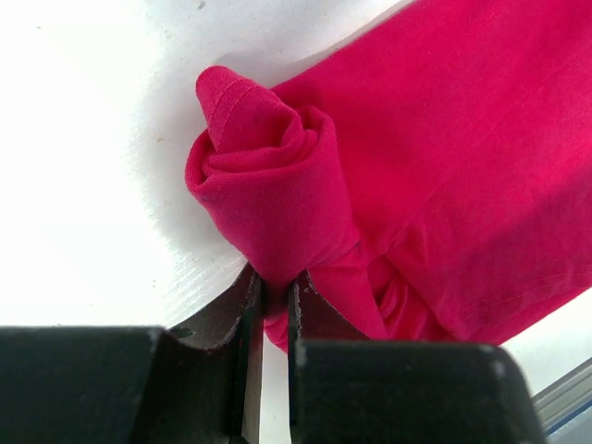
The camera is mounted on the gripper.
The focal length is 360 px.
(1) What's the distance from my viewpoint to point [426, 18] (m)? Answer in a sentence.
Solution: Relative to the camera, point [426, 18] sits at a depth of 0.138 m.
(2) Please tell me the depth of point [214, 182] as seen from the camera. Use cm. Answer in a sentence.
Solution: Point [214, 182] is at a depth of 11.8 cm.
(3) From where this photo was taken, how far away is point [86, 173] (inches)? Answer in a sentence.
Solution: From where the picture was taken, point [86, 173] is about 5.1 in away.
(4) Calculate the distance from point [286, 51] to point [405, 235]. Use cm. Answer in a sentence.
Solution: The real-world distance between point [286, 51] and point [405, 235] is approximately 10.1 cm.
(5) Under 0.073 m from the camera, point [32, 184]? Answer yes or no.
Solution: No.
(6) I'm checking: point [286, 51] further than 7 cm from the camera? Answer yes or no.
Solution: Yes.
